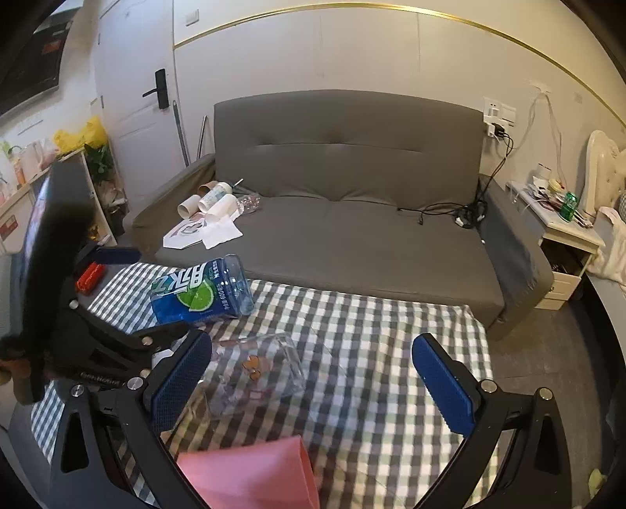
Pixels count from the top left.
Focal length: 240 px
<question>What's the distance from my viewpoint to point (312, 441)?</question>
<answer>16.4 cm.</answer>
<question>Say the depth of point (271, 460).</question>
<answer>11.2 cm.</answer>
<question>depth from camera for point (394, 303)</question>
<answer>27.9 cm.</answer>
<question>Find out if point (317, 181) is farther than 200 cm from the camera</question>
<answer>No.</answer>
